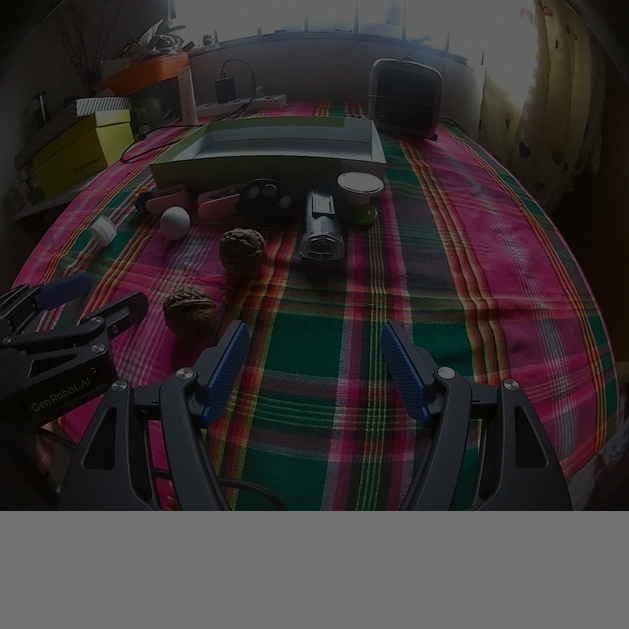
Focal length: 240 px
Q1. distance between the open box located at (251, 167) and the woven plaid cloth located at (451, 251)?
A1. approx. 18.3 centimeters

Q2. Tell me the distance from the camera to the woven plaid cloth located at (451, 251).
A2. approx. 16.4 centimeters

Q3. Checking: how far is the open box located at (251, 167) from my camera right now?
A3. approx. 20.1 centimeters

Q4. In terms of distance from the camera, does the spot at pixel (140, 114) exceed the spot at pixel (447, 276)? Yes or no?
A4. yes

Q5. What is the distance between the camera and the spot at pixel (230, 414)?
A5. approx. 9.3 centimeters

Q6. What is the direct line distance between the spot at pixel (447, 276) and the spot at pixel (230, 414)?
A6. approx. 15.5 centimeters

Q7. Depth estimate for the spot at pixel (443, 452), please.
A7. approx. 4.0 centimeters

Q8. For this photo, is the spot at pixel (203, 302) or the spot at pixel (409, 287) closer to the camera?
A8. the spot at pixel (203, 302)

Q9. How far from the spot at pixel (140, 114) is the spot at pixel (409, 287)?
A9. approx. 74.9 centimeters

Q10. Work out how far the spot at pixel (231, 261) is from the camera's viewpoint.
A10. approx. 13.9 centimeters

